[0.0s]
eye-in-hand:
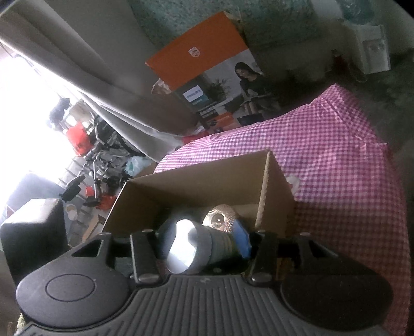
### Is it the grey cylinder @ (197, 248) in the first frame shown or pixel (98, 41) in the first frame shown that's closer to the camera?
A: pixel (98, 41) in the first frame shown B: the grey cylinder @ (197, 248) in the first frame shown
B

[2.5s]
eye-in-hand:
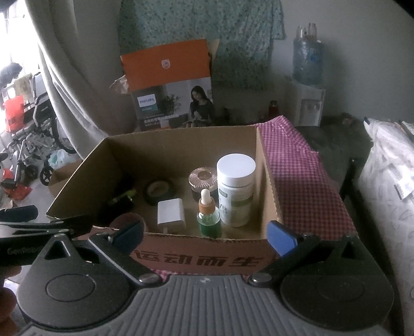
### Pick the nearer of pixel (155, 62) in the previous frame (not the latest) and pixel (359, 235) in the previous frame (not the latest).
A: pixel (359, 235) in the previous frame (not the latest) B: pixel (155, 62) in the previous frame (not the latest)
A

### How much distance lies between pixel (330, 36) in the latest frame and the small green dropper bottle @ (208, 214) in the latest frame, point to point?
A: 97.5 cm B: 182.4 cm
B

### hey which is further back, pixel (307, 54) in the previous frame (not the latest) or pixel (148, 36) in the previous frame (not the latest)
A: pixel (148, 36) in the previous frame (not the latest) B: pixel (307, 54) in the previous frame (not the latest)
A

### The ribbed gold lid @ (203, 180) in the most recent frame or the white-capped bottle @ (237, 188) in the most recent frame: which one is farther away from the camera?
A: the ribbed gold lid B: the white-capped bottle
A

